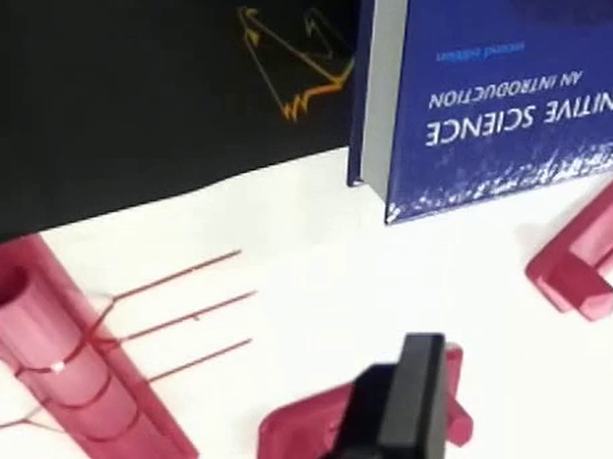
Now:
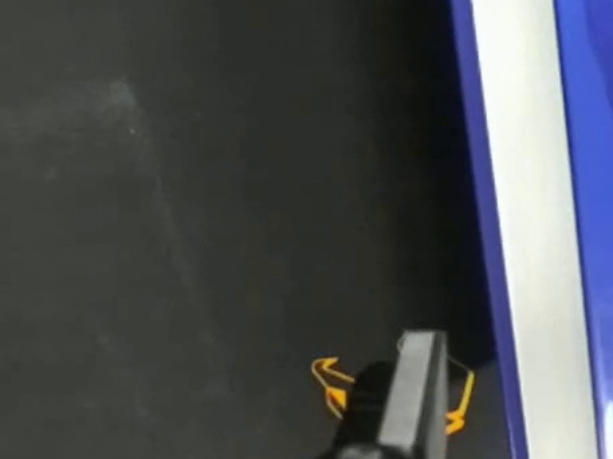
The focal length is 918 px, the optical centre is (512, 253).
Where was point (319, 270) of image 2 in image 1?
out of view
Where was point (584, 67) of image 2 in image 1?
out of view
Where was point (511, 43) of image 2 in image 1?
out of view
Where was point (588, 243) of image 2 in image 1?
out of view
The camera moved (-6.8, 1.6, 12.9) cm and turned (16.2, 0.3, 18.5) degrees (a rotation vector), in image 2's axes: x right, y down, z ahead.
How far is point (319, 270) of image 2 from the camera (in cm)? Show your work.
In image 1: out of view, so can't triangulate
Estimated depth ≈ 25.8 cm
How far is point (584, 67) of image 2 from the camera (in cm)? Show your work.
In image 1: out of view, so can't triangulate
Estimated depth ≈ 20.4 cm
